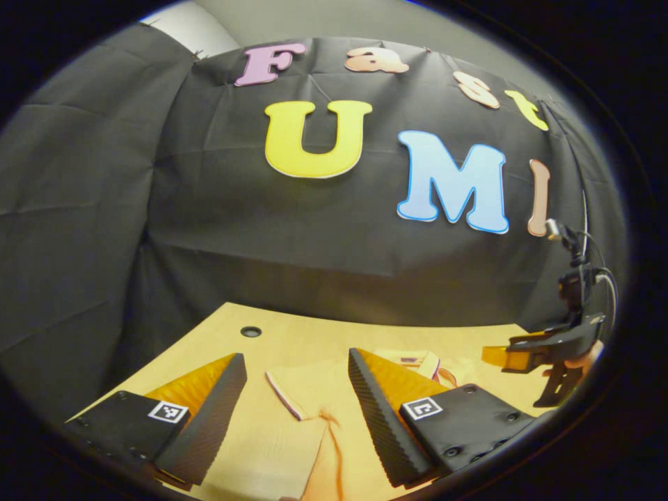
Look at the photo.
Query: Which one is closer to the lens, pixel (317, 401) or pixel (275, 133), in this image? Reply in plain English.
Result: pixel (317, 401)
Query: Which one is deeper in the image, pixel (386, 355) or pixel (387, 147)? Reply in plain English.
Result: It's pixel (387, 147).
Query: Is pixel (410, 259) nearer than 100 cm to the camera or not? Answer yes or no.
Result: Yes
